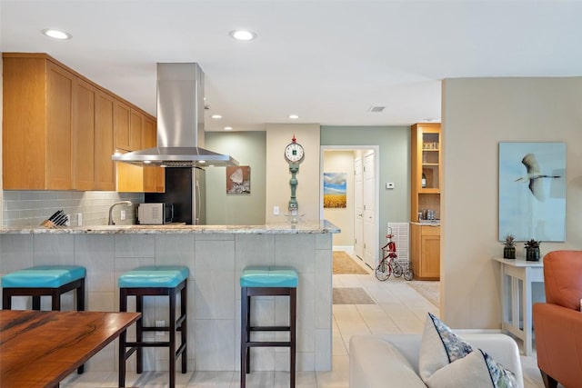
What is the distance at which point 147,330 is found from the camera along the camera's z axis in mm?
2729

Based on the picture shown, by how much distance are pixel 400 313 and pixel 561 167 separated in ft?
7.29

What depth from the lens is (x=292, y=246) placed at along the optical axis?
114 inches

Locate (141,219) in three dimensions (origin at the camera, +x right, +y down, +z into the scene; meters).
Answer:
(-2.10, 0.36, 5.15)

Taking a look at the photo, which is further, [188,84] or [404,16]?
[188,84]

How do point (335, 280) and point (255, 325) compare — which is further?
point (335, 280)

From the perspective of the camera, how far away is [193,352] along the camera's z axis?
289 cm

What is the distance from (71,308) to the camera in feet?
9.39

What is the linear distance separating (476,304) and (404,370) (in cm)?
263

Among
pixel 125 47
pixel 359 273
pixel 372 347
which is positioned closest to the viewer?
pixel 372 347

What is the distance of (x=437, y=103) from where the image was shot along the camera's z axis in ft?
14.9

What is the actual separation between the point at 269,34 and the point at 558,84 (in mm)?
2870

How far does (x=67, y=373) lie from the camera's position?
3.78 ft

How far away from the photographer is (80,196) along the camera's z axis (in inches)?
159

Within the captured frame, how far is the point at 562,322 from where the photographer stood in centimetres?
223

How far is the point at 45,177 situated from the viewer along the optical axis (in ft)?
9.48

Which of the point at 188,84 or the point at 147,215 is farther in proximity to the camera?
the point at 147,215

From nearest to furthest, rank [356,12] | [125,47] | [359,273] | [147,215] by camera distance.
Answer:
[356,12] → [125,47] → [147,215] → [359,273]

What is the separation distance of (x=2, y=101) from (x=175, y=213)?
9.95 ft

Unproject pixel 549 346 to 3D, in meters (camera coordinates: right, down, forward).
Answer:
(1.66, 0.98, 2.36)

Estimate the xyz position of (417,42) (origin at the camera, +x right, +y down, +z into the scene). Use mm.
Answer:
(923, -1105, 2674)

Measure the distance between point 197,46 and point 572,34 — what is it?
2.66 meters

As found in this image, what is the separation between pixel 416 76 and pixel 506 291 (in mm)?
2205
